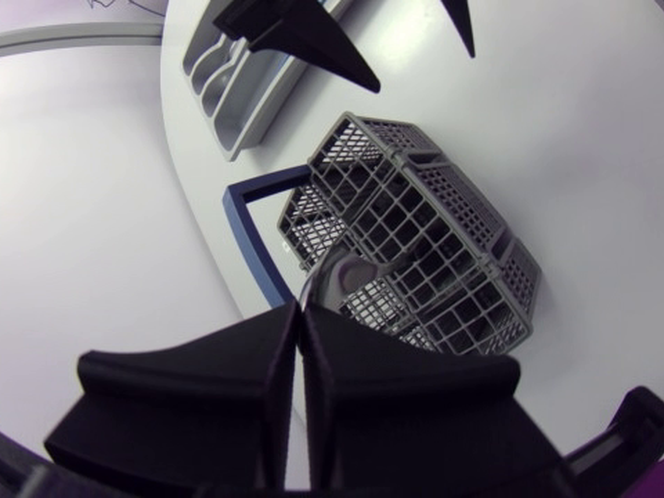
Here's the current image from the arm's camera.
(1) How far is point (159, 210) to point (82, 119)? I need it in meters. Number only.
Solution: 0.415
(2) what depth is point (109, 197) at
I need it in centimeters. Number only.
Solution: 62.9
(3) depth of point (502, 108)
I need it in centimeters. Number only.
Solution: 24.8
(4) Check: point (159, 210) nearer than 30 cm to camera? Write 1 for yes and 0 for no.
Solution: 0
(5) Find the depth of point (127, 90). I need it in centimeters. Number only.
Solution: 80.1
